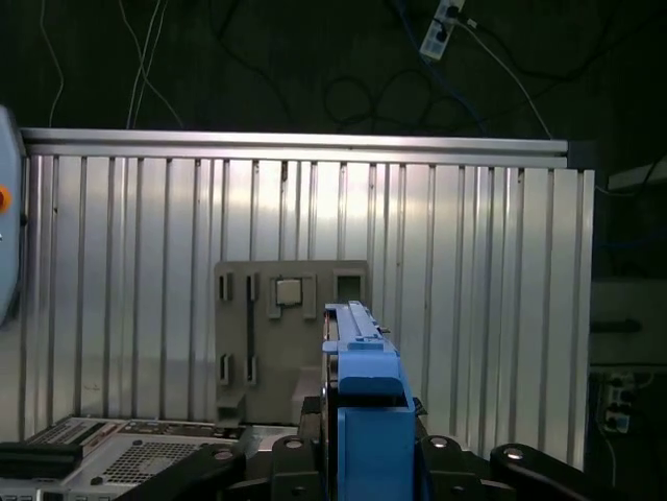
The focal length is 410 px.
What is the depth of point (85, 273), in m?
0.57
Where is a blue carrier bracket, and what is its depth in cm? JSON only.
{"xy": [376, 406], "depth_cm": 11.7}
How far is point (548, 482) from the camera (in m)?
0.10
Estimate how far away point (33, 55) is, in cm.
142.9
